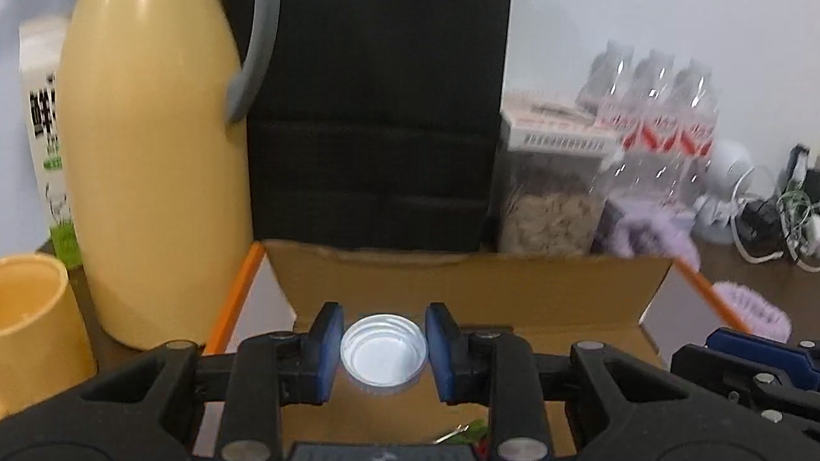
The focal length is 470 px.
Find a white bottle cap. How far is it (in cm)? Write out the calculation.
Location: (383, 353)
Edges: (384, 313), (384, 393)
Size in the image = 393 - 313 = 80 px
Actual size: about 2.3 cm
Distance = focal length * actual size / size in the image = 470 * 2.3 / 80 = 13.5 cm
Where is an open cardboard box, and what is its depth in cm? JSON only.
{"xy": [471, 289], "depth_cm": 33.5}
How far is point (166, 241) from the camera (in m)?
0.28
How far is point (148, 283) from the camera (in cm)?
28.0
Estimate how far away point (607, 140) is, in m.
0.37
